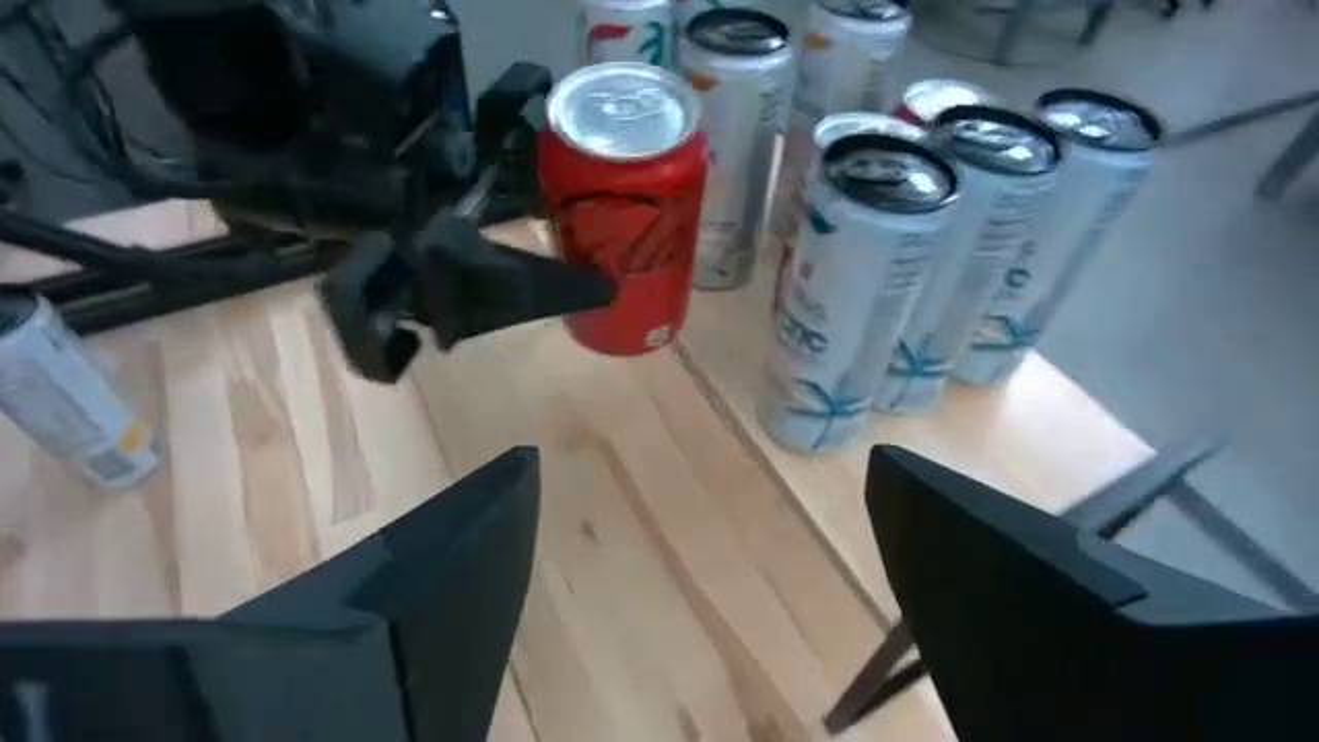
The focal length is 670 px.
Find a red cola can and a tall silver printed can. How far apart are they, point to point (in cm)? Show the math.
Red cola can: pixel (621, 153), depth ≈ 23.4 cm
Tall silver printed can: pixel (1000, 147), depth ≈ 26.8 cm
Offset across the image ≈ 15.2 cm
Depth offset = 26.8 - 23.4 = 3.4 cm
Straight-line distance = sqrt(offset across the image^2 + depth offset^2) = sqrt(15.2^2 + 3.4^2) = 15.6 cm
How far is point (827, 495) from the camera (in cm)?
33.9
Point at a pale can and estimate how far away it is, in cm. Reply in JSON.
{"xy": [62, 402], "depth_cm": 42.0}
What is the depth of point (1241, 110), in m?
2.699
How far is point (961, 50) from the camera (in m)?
2.967
